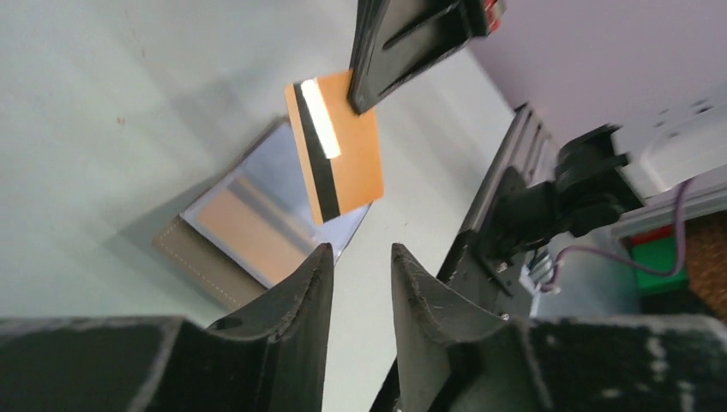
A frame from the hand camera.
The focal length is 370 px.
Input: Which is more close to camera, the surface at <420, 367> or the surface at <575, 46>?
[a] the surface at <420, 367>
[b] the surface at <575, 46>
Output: [a] the surface at <420, 367>
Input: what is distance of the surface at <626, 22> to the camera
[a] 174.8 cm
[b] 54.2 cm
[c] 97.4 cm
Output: [b] 54.2 cm
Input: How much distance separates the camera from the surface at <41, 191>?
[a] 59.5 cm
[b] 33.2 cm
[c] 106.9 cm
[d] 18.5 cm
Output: [d] 18.5 cm
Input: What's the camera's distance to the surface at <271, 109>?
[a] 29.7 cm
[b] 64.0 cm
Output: [a] 29.7 cm
